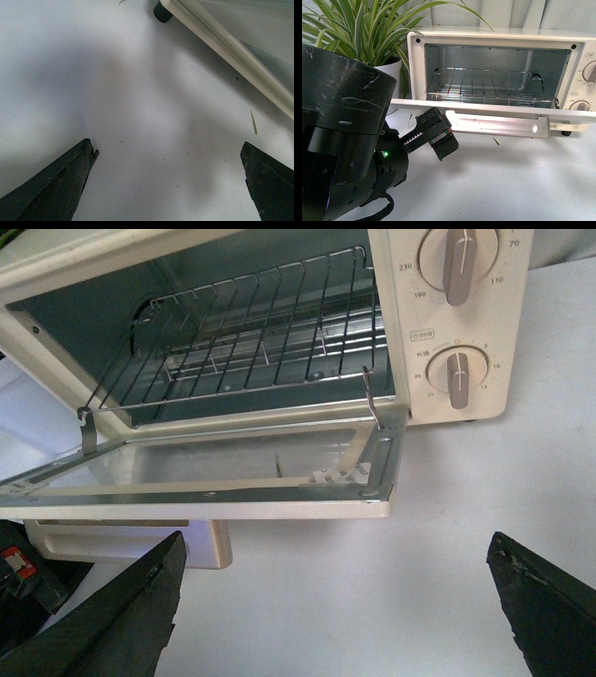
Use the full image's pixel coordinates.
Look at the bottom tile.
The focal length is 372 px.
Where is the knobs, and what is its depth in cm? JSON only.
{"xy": [456, 261], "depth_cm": 16.8}
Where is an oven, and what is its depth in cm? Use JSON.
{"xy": [390, 285], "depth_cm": 19.6}
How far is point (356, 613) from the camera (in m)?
0.241
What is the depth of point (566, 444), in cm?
26.5
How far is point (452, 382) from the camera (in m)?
0.219
